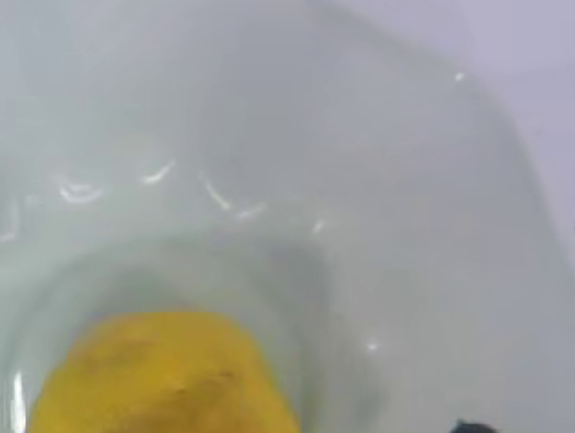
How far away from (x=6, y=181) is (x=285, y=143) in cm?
8.4

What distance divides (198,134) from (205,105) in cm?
1.0

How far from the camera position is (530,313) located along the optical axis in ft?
0.941

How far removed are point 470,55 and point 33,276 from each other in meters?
0.155

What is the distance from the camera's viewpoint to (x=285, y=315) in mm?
273

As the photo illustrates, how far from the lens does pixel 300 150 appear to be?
0.276m

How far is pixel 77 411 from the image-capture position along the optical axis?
21.5cm

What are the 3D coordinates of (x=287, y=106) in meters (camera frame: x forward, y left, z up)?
(0.278, 0.000, 0.033)

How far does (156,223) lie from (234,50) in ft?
0.192

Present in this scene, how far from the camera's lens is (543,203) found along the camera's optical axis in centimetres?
29.5

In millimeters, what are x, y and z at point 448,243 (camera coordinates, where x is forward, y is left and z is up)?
(282, -49, -9)

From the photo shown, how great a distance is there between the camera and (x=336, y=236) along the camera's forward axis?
268 mm

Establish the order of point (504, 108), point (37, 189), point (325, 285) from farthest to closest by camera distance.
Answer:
point (504, 108) → point (325, 285) → point (37, 189)

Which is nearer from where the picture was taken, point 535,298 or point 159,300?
point 159,300

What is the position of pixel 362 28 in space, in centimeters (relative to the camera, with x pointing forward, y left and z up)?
(28.9, -2.3, 5.9)

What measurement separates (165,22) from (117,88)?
0.026m

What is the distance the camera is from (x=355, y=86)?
0.934ft

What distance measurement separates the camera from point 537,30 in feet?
1.012

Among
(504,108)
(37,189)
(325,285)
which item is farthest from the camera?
(504,108)

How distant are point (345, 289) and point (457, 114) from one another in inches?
2.65

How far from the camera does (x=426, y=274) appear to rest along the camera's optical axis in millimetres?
278

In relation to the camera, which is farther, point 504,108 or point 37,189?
point 504,108

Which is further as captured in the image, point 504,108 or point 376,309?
point 504,108
